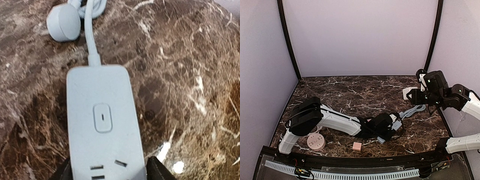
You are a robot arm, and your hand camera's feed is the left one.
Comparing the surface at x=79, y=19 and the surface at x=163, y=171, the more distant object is the surface at x=79, y=19.
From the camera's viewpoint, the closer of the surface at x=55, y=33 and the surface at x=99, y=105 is the surface at x=99, y=105.
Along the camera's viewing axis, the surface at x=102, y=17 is 17 centimetres out.
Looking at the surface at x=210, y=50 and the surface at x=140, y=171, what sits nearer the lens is the surface at x=140, y=171.
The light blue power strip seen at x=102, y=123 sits 9 centimetres from the camera.
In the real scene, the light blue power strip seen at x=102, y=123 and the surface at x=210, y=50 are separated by 18 centimetres, point to point.
